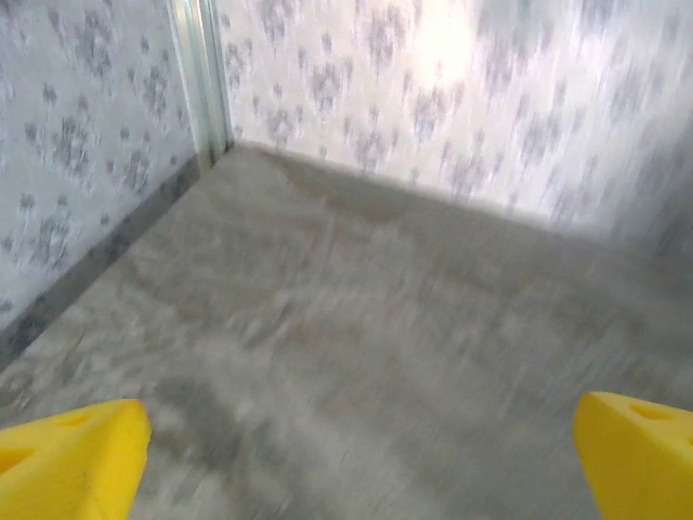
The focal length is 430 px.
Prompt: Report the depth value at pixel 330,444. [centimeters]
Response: 30.0 centimeters

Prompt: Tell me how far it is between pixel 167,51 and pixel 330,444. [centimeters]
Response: 41.3 centimeters

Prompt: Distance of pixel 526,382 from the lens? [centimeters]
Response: 34.5 centimeters

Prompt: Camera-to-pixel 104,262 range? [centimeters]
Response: 43.7 centimeters

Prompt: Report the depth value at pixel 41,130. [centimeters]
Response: 33.1 centimeters

